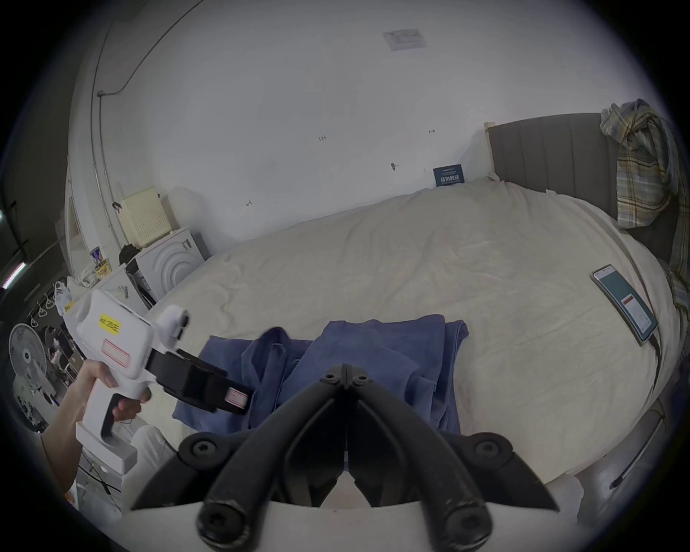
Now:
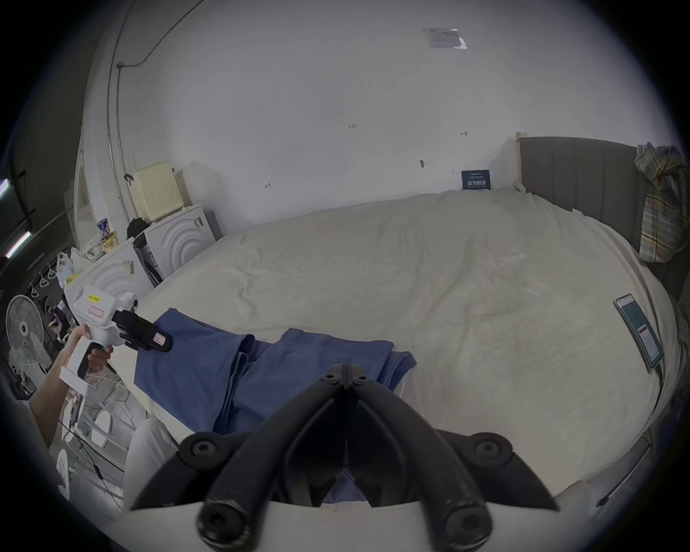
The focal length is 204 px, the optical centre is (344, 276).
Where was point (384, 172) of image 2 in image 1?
[357, 179]
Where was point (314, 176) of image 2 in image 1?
[292, 190]
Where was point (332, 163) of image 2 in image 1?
[307, 176]
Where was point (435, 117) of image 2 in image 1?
[402, 119]
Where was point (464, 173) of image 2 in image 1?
[436, 170]
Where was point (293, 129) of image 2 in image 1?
[268, 147]
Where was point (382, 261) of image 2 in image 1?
[346, 264]
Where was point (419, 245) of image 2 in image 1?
[382, 245]
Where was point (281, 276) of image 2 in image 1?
[257, 288]
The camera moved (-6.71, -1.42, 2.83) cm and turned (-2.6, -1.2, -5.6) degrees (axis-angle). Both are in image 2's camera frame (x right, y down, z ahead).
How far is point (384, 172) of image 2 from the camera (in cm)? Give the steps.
Match in image 1: (357, 179)
Lens distortion: too large to triangulate
Estimated depth ≈ 103.6 cm
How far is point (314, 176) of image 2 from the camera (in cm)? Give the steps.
Match in image 1: (292, 190)
Lens distortion: too large to triangulate
Estimated depth ≈ 113.4 cm
